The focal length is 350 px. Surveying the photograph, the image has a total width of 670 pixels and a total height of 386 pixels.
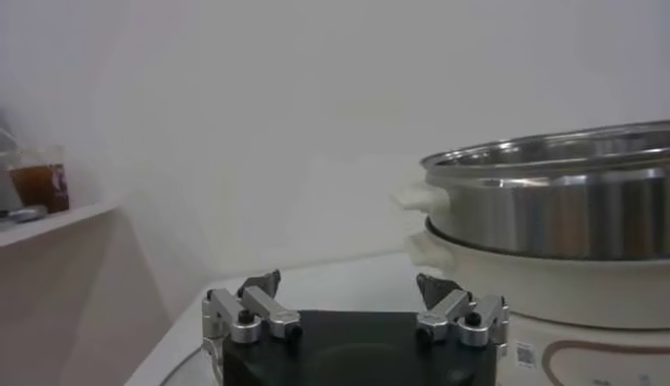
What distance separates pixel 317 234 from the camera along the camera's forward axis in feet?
2.410

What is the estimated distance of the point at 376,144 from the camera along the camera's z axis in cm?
70.0

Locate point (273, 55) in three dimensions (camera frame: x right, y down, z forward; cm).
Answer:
(-12.3, -27.1, 66.9)

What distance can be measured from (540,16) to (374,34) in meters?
0.323

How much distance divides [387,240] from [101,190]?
2.010 feet

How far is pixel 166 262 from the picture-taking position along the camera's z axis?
29.35 inches

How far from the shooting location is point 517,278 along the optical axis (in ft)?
0.928

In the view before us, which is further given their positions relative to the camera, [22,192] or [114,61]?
[114,61]

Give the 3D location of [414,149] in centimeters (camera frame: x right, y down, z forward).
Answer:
(15.8, -9.1, 70.2)

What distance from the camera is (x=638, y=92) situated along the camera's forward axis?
0.678 metres

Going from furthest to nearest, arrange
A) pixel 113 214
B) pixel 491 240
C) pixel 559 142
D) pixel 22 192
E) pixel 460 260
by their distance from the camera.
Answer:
1. pixel 113 214
2. pixel 22 192
3. pixel 559 142
4. pixel 460 260
5. pixel 491 240

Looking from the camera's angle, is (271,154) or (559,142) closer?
(559,142)

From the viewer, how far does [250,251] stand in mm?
741

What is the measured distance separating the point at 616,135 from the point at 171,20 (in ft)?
2.463

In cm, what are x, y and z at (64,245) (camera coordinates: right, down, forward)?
(-58.7, 11.1, 73.4)

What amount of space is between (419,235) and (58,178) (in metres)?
0.663

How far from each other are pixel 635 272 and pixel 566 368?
3.62 inches

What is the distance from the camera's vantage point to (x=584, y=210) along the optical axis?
9.59 inches

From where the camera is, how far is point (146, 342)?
2.555 ft

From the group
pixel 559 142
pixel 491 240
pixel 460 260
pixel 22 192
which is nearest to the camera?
pixel 491 240

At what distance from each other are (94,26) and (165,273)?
1.682 ft

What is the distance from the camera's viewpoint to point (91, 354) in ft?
2.562
